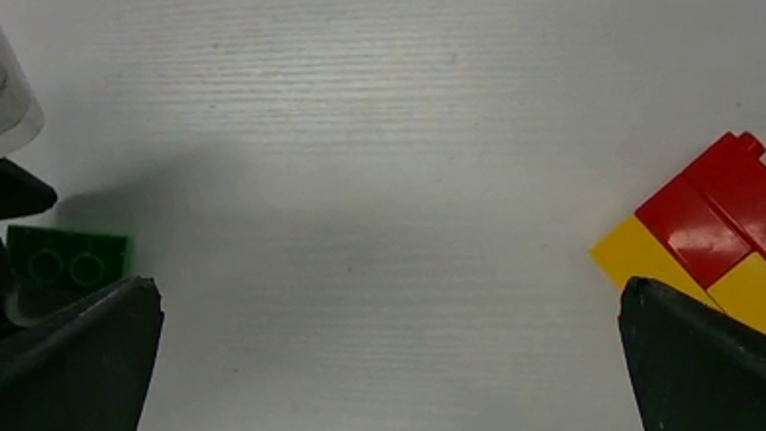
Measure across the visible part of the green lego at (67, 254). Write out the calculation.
True span ≈ 2.4 cm
Edge pixels: (63, 289), (70, 231)
Span in the image = √((70 - 63)² + (289 - 231)²) = 58 px
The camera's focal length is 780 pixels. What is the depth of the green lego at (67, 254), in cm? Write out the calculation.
Depth = focal length × true span / span in the image = 780 × 2.4 / 58 = 32.3 cm
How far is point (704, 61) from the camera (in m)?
0.27
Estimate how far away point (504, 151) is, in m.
0.28
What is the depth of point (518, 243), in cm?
27.9
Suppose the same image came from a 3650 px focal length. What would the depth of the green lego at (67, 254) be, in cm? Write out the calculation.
Depth = focal length × true span / span in the image = 3650 × 2.4 / 58 = 151.0 cm
